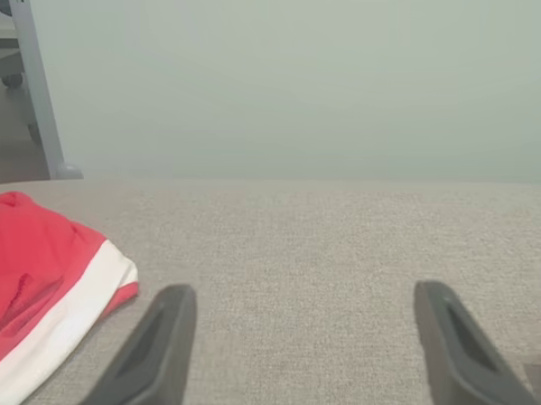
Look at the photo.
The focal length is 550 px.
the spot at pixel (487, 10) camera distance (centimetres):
71.1
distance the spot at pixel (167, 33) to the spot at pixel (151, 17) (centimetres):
2.7
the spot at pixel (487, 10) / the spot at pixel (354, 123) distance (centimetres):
22.5
